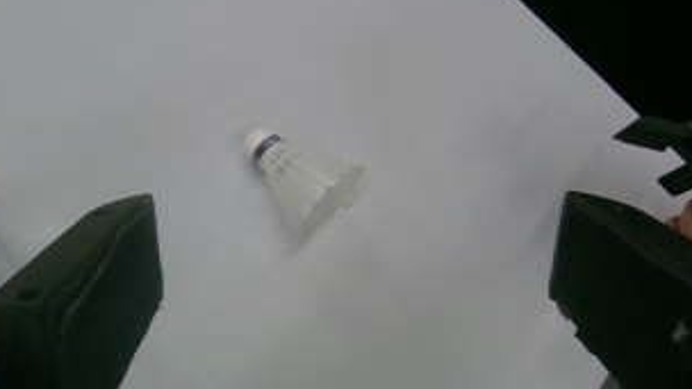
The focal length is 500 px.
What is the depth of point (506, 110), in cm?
44.1
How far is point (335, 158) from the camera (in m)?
0.369
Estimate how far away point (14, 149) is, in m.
0.300
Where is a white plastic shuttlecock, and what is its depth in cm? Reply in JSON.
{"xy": [315, 180], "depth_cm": 29.6}
